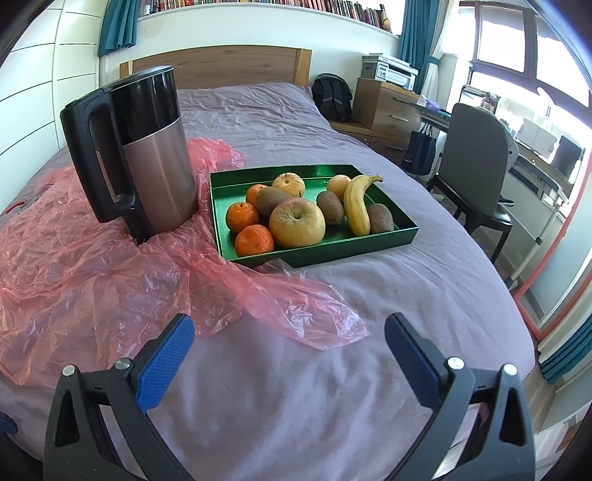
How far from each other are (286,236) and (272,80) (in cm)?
170.7

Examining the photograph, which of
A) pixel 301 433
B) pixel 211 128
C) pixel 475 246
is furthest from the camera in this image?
pixel 211 128

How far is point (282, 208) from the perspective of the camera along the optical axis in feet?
0.872

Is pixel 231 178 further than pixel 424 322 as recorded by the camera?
Yes

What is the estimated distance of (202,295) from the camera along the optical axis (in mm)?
204

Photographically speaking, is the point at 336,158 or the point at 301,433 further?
the point at 336,158

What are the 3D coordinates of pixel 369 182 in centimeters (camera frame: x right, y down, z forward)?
(13.3, -10.8, 35.0)

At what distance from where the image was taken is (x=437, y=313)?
20.8cm

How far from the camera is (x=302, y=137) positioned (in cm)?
69.2

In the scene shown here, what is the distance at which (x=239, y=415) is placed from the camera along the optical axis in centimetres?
13.4

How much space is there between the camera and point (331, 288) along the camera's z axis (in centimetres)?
23.2

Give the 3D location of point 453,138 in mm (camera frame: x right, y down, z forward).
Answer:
(788, -524, 781)

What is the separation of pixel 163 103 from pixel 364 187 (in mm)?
313

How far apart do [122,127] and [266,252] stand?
222 mm

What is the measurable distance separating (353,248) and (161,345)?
0.825 feet

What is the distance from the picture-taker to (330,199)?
0.335 meters

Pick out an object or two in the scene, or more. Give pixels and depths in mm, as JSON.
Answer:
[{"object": "green tray", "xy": [389, 237], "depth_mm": 300}, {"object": "grey chair", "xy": [477, 174], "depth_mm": 693}, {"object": "crumpled pink plastic sheet", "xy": [93, 266], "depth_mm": 213}, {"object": "large apple", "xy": [297, 223], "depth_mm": 254}, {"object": "banana", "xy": [356, 207], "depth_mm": 322}]

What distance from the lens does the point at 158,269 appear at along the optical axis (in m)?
0.221
